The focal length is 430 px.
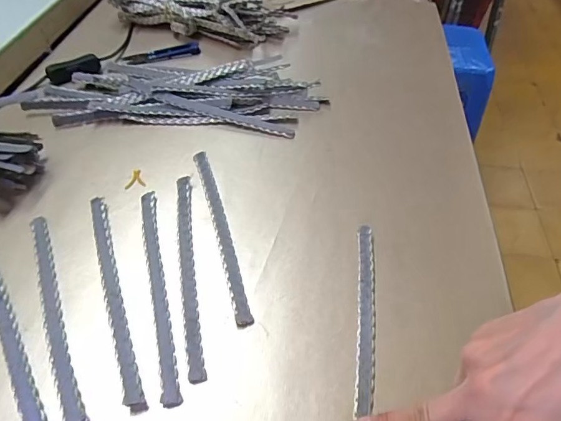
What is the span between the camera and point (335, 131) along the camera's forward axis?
0.482 meters

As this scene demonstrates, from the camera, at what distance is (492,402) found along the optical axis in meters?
0.214

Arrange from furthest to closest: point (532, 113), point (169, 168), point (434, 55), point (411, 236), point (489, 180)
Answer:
1. point (532, 113)
2. point (489, 180)
3. point (434, 55)
4. point (169, 168)
5. point (411, 236)

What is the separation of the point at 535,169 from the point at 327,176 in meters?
1.386

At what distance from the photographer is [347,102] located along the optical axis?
0.512m

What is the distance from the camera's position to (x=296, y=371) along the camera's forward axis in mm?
301

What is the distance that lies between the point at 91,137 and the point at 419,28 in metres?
0.489

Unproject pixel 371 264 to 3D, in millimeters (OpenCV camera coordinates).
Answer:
(74, 44, 354)

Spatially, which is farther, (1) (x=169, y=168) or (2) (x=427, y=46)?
(2) (x=427, y=46)

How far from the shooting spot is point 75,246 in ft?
1.191

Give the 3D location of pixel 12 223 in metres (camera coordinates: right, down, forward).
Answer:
(-0.233, 0.012, 0.377)

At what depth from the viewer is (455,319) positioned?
0.332 metres

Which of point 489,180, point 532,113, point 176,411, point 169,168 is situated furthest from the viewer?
point 532,113

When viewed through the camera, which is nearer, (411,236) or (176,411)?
(176,411)

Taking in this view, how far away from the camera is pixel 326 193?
0.415m

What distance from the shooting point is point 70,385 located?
11.30 inches

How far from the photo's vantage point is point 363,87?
53.9 centimetres

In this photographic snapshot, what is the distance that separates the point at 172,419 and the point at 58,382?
0.079 m

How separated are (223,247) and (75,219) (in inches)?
5.35

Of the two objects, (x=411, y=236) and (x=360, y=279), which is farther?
(x=411, y=236)

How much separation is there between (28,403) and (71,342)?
0.044 meters

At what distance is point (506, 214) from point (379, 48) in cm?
100.6

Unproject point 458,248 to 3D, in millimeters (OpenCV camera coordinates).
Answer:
(154, 33, 375)
